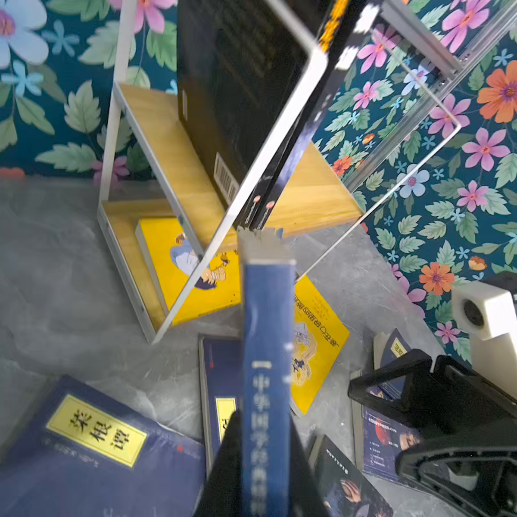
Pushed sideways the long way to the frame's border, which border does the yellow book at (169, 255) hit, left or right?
right
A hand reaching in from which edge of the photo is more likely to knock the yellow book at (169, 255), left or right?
left
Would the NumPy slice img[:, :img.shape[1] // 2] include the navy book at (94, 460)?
yes
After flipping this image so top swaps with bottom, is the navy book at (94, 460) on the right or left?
left
